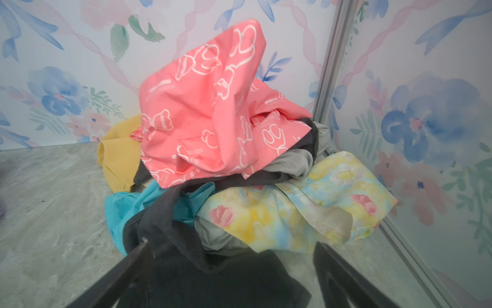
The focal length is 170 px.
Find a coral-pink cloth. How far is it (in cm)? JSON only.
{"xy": [204, 100], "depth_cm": 22.1}
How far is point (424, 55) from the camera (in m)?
0.280
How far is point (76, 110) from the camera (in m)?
0.544
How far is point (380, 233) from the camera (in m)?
0.302
